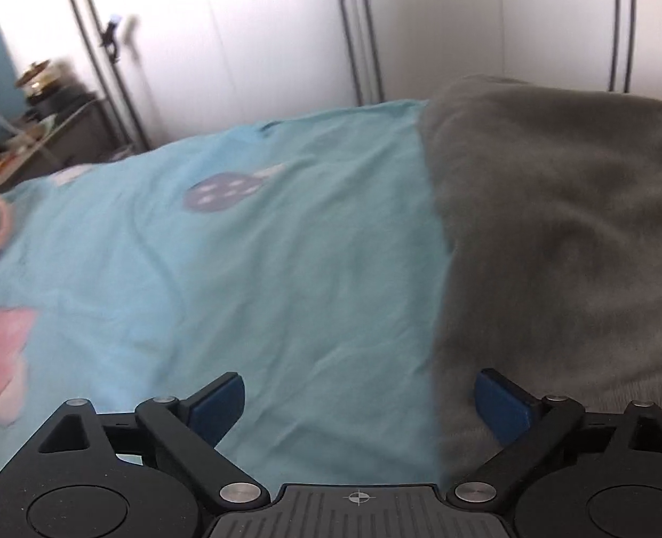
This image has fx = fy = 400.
What's the range from the camera to the point at (535,195)? Round it.
18 centimetres.
the point at (548,71) vs the point at (232,73), which is further away
The point at (232,73).
Of the point at (643,32) and the point at (379,275), which sits deeper in the scene?
The point at (643,32).
I'd like the distance from the camera to the point at (596,181). Round it.
20 centimetres.
How far off is the point at (281,269) from whoever took this picture? Round it.
28 centimetres.
Judging from the image, how far is the point at (281,269) from the point at (379,275)? Round it.
7 centimetres.
Please compute the straight-line distance between the point at (643,32) and the point at (548,71). Round it.
38 centimetres.
